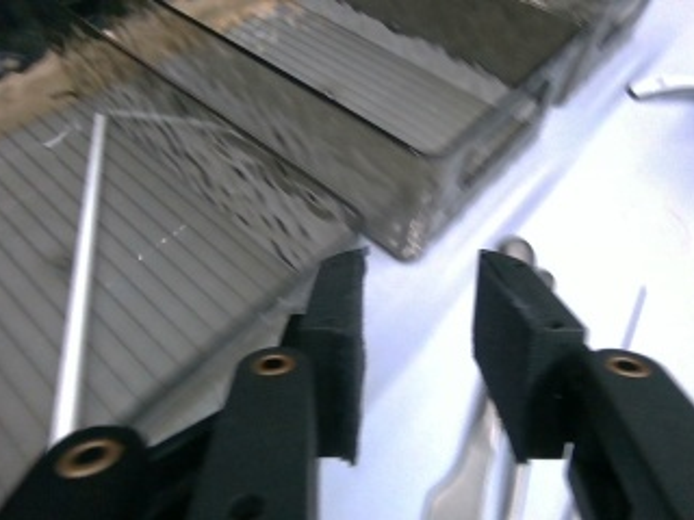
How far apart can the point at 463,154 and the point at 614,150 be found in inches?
6.62

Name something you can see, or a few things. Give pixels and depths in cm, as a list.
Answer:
- thin white stick (81, 269): 24.5 cm

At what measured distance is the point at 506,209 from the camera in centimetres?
27.5

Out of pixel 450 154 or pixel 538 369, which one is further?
pixel 450 154

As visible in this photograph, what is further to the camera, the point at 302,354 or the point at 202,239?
the point at 202,239

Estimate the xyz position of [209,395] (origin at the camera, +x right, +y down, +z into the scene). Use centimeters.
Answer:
(-5.9, 5.9, 20.9)

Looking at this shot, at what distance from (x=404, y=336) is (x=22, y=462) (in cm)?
16.4

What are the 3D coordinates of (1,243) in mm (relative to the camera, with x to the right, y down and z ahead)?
(-177, -8, 253)

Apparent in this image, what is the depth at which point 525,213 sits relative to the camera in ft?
0.895

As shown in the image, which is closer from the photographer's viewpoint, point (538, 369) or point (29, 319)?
point (538, 369)

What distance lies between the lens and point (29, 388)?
21.0cm

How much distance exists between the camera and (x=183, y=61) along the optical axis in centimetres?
27.8

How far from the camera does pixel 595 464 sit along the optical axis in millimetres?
64

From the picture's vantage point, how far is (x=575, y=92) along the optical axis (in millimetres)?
341

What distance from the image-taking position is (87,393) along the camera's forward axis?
0.209 m

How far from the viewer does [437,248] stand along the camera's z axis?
25.7 centimetres

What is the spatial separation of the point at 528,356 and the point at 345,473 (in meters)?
0.141

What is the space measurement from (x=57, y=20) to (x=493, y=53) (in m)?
0.270
